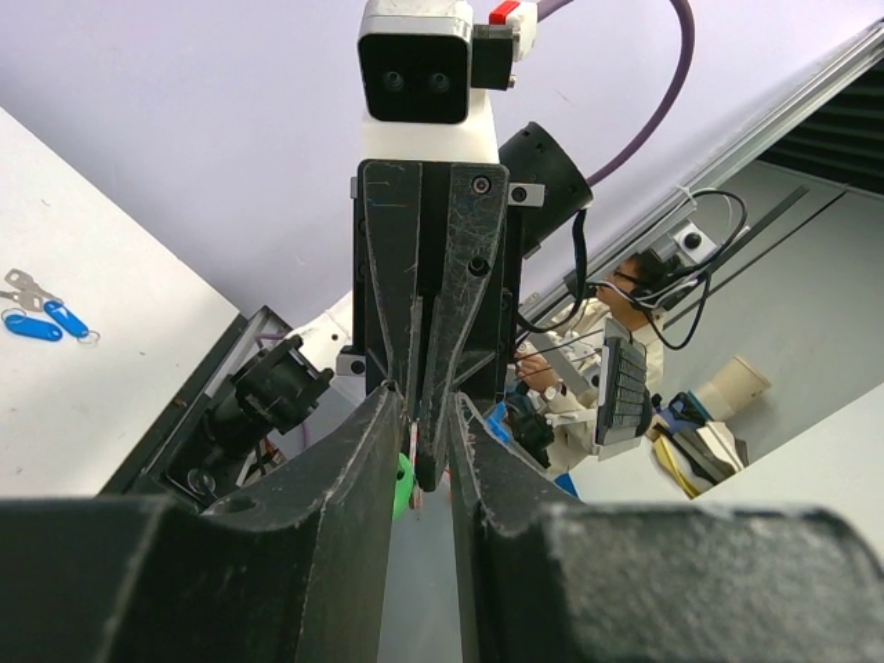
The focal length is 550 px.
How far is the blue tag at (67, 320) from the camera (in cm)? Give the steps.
Actual size ≈ 4.8 cm
Endpoints: (47, 302), (84, 336)
Size in pixels = √((84 - 47)² + (336 - 302)²) = 50 px
Depth = focal length × actual size / size in pixels = 550 × 4.8 / 50 = 52.8 cm
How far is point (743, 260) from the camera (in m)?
3.62
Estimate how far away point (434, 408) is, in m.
0.17
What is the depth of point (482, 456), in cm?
9.6
